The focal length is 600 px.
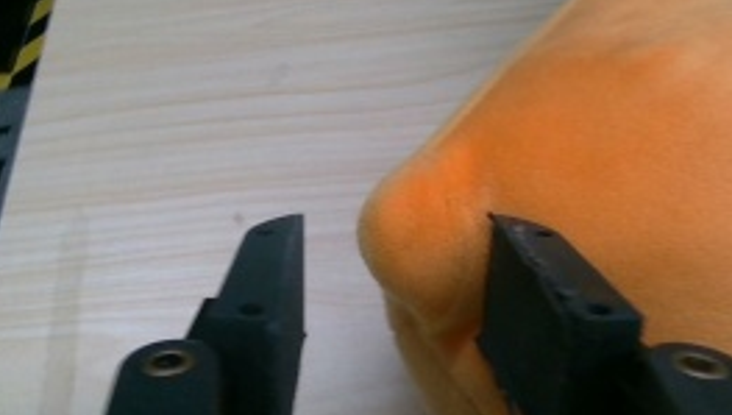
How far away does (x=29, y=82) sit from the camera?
127.5 centimetres

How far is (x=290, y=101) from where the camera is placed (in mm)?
264

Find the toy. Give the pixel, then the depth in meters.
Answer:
[716, 196], 0.095 meters

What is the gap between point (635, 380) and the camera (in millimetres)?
71

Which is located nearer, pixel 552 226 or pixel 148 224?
pixel 552 226

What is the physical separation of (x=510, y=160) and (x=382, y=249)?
2.8 cm

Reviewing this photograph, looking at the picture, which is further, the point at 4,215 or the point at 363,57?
the point at 363,57

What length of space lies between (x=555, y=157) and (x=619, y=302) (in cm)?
3.6

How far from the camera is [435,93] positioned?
26.8 centimetres

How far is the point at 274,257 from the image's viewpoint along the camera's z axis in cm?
9.1

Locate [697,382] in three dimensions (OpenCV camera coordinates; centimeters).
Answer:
(3.6, 1.9, 6.6)

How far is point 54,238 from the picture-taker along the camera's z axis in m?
0.219

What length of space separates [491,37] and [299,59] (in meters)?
0.092

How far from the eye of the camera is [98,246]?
0.216 metres

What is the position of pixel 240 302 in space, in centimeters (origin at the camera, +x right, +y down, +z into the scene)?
(-1.6, 1.2, 7.8)

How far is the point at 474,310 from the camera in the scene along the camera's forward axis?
0.107 metres

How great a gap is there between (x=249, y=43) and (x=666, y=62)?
21.0 centimetres

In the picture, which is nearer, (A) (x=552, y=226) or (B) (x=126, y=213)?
(A) (x=552, y=226)
